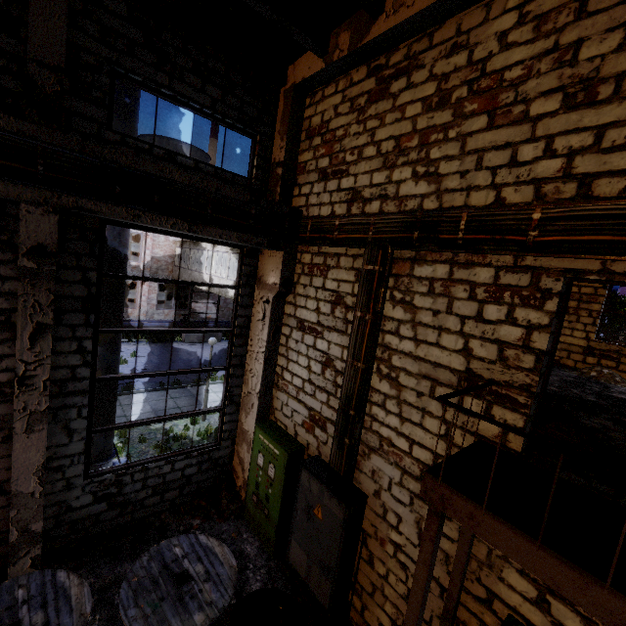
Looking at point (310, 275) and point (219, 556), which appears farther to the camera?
point (310, 275)

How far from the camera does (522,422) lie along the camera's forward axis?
379 cm

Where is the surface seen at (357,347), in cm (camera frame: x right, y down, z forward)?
(81, 63, 569)

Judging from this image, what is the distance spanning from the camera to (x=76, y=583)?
4258mm

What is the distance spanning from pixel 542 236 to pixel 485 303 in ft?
3.28

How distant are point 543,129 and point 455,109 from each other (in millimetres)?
1318

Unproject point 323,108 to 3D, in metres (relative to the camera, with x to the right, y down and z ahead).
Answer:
(0.22, -4.42, 6.75)

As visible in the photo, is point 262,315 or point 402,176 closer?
point 402,176

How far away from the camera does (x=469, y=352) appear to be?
4285 millimetres

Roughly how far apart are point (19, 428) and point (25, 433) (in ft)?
0.41

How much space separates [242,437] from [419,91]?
8249 millimetres

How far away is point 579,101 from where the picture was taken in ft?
11.5

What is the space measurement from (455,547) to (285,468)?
3.29 metres

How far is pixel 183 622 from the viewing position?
4.04 m

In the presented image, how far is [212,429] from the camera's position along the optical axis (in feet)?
38.9

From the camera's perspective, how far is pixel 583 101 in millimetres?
3465

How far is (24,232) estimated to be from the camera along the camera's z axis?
4262 mm

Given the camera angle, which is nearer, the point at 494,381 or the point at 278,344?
the point at 494,381

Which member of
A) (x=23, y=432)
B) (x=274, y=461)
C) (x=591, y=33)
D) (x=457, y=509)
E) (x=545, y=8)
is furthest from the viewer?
(x=274, y=461)

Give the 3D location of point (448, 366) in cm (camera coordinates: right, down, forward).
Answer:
(195, 77, 450)

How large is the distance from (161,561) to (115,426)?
280 centimetres

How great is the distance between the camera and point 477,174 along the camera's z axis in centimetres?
429

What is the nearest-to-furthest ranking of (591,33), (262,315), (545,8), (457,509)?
1. (457,509)
2. (591,33)
3. (545,8)
4. (262,315)
